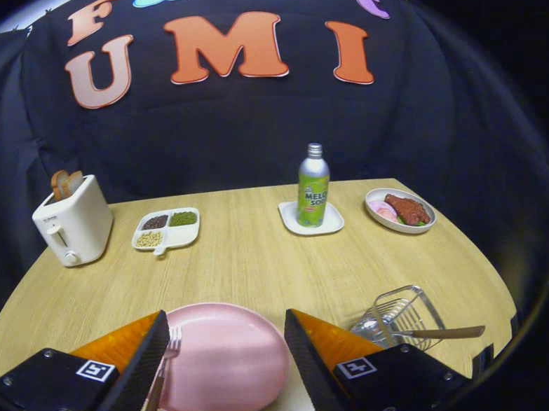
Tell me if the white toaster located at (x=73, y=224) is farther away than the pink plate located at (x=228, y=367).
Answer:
yep
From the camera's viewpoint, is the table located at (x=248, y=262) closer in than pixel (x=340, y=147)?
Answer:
yep
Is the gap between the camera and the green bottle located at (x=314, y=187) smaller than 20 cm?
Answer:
nope
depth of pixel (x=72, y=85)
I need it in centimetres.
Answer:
45.0 cm
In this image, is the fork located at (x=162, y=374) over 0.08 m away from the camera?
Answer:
yep
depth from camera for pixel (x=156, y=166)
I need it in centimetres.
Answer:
68.0 cm
